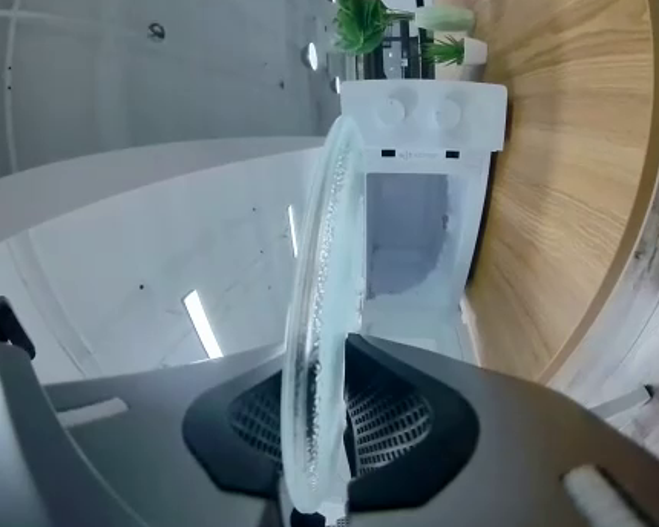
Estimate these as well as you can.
1. Please report the distance between the lens and point [403, 16]. In millimetres, please.
around 277 mm
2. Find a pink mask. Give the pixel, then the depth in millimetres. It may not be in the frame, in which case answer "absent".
absent
3. Give the pixel coordinates of the microwave. It may not be in the frame, in which case answer "absent".
[422, 204]
